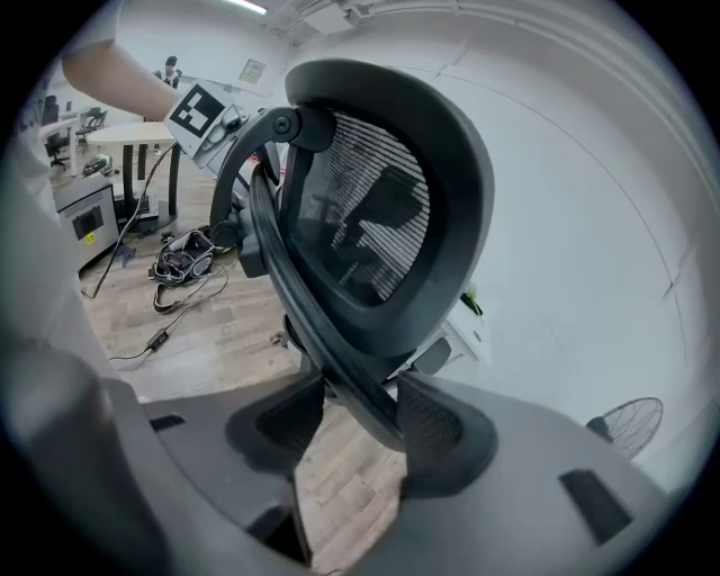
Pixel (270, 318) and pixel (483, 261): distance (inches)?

~57.4 inches

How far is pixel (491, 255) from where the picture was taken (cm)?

~95.5 centimetres

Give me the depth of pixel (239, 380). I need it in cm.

~67.3 centimetres

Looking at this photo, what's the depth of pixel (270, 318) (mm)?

~1001 millimetres

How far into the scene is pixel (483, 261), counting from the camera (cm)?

~99.3 centimetres

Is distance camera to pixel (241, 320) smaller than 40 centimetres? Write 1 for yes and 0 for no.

0

